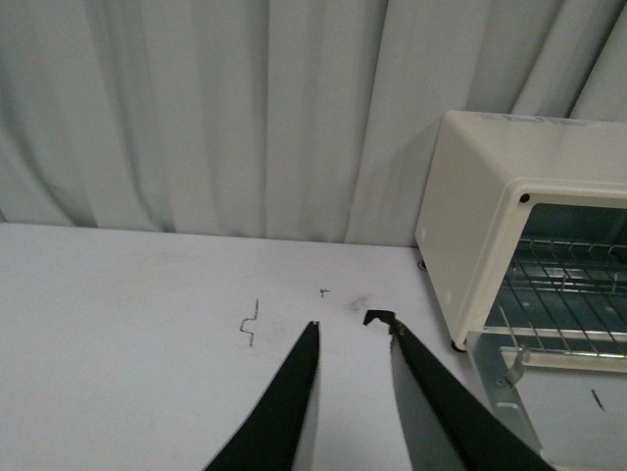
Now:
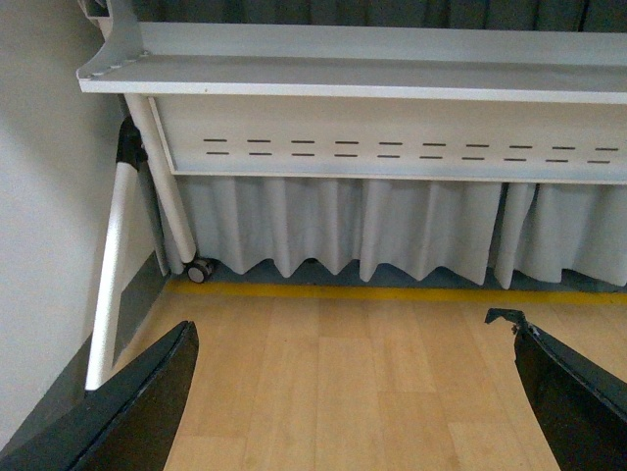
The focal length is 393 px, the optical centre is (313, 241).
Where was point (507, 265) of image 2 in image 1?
hidden
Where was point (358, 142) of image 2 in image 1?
hidden
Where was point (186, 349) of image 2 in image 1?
on the gripper
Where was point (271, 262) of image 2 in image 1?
hidden
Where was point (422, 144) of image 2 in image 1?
hidden
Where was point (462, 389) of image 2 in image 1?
hidden
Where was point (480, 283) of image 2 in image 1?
hidden
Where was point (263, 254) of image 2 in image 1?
hidden
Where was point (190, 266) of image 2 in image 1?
hidden
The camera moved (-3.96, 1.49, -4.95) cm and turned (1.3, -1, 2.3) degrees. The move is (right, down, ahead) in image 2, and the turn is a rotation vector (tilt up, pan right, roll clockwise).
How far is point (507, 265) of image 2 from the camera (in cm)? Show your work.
Same point in image 1: hidden, so can't triangulate
Depth by eye ≈ 94.8 cm
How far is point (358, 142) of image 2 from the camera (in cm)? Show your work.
Same point in image 1: hidden, so can't triangulate
Depth by eye ≈ 80.8 cm
